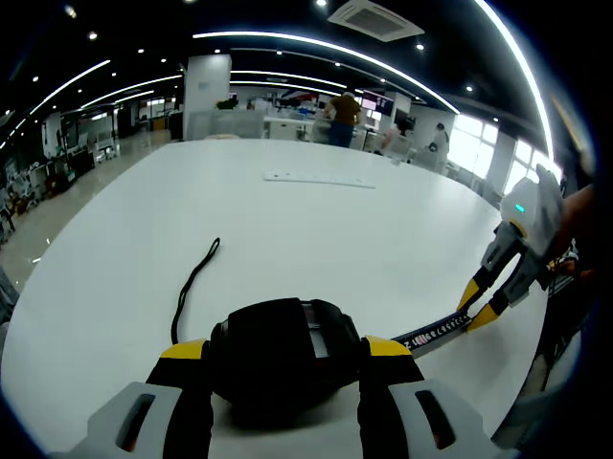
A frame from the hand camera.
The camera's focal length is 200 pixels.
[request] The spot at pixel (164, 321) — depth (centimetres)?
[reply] 14.6 centimetres.
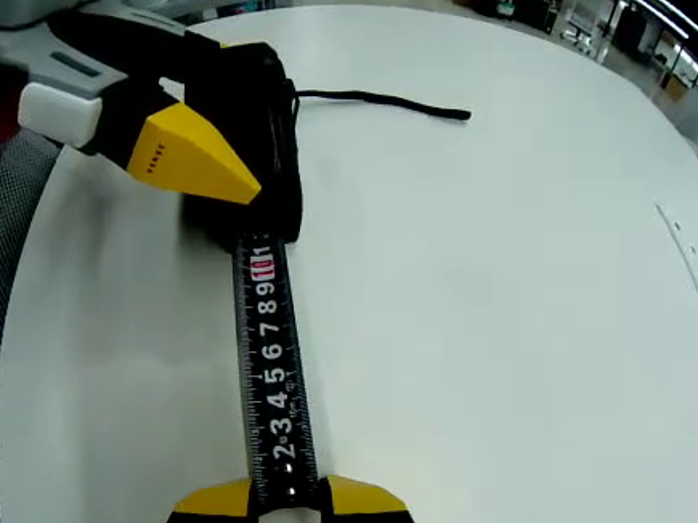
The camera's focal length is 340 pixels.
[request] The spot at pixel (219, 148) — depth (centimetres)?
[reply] 10.9 centimetres.
